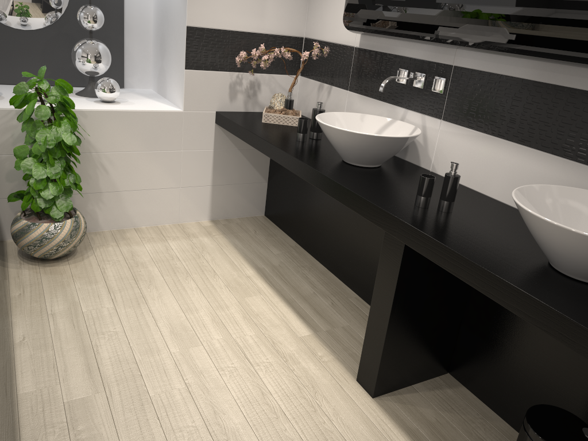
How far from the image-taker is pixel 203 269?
3.19 meters

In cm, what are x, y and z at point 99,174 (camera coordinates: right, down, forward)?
(-130, -19, 339)

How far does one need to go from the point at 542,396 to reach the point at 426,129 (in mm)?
1402

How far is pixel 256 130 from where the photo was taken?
3197mm

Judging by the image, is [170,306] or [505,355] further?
[170,306]

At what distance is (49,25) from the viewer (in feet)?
12.0

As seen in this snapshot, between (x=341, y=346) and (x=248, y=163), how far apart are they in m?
1.77

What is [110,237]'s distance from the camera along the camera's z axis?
3.46 meters

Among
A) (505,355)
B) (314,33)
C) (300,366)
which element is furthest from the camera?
(314,33)

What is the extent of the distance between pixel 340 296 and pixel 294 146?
942mm

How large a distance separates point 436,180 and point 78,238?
82.6 inches

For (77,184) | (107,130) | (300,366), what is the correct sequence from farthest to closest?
(107,130) > (77,184) > (300,366)

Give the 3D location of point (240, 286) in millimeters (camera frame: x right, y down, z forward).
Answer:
(-318, 494, 3049)

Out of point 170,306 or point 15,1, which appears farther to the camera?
point 15,1

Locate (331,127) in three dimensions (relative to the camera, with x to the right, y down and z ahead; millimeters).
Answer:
(183, -378, 2512)

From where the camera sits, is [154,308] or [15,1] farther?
[15,1]

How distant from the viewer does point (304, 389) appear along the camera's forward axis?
2.27 m

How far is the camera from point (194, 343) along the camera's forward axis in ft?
8.16

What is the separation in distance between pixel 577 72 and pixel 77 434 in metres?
2.38

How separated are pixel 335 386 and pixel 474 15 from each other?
5.65ft

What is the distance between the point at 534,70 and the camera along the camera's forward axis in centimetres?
217

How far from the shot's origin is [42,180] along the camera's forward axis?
2.87 metres

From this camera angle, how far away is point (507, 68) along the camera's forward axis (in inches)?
90.2
